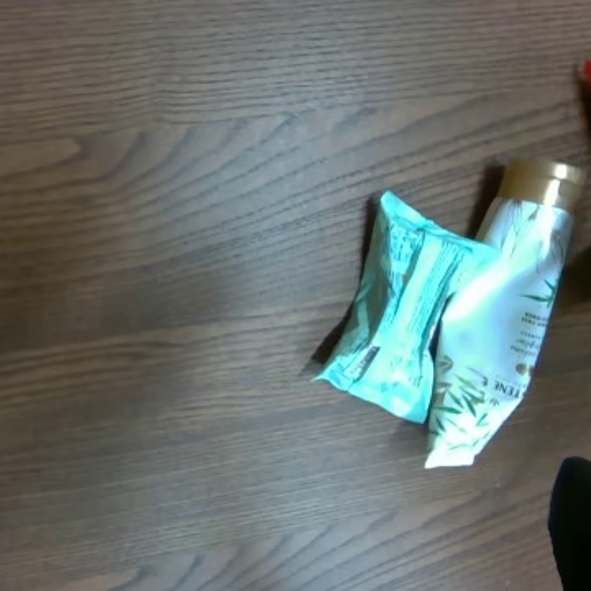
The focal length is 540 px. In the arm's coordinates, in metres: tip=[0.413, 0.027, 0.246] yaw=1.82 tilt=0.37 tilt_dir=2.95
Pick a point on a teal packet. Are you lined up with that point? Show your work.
Teal packet: pixel (421, 260)
Spot straight below the gripper: (198, 301)
Offset right in the image ≈ 0.132 m
Offset up in the image ≈ 0.029 m
Image right, in the arm's axes = (cos(yaw), sin(yaw)) = (cos(1.82), sin(1.82)) = (-0.247, 0.969)
Image up, in the arm's axes = (-sin(yaw), cos(yaw)) = (-0.969, -0.247)
Move = offset right * image right + offset up * image up = 0.132 * (-0.247, 0.969) + 0.029 * (-0.969, -0.247) = (-0.061, 0.121) m
Target = tip + move = (0.413, 0.027) + (-0.061, 0.121) = (0.352, 0.148) m
Distance to move = sqrt((-0.061)^2 + 0.121^2) = 0.136 m
Lined up (within 0.02 m)? 0.136 >= 0.02, so no
